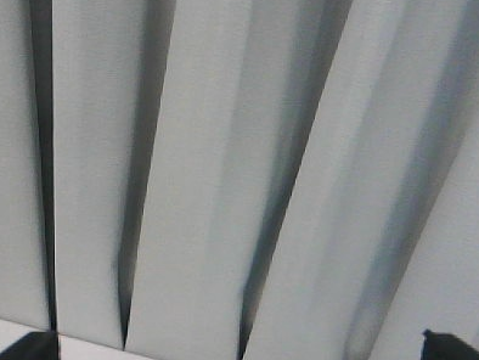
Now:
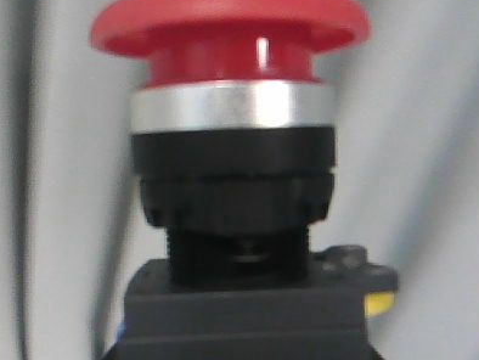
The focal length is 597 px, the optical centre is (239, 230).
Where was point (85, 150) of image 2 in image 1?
[108, 77]
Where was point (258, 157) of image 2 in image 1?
moved
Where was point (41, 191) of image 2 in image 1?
[67, 121]
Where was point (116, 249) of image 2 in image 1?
[138, 188]
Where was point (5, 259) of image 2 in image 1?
[33, 201]
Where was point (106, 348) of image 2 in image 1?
[130, 294]
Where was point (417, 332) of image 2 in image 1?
[437, 257]
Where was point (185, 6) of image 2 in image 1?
out of view
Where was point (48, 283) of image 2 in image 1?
[73, 222]
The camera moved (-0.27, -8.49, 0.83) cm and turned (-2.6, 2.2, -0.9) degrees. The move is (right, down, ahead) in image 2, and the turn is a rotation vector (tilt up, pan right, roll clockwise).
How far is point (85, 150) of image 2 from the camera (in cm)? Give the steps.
Match in image 1: (108, 77)
Lens distortion: small
Without the rotation = (108, 77) rotated by (2.6, -2.2, 0.9) degrees = (85, 44)
Disparity in y = 44 - 150 = -106 px
Pixels from centre = 44 - 230 = -186 px
Depth = (focal length * move down - pixels from centre * move ahead) / disparity = (597 * (-8.49) - (-186) * 0.83) / (-106) = (-5068.53 - (-154.38)) / (-106) = -4914.15 / (-106) = 46.4 cm
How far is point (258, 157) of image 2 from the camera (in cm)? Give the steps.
Match in image 1: it moved, so can't triangulate
Depth: about 8.1 cm
